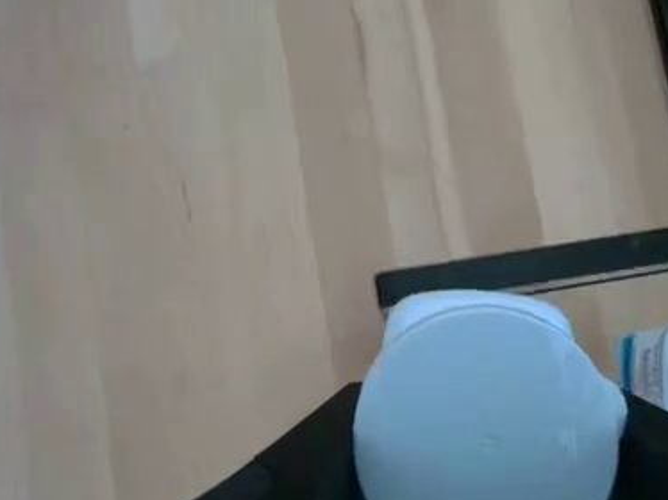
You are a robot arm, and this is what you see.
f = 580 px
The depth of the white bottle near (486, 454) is 8.3 cm.
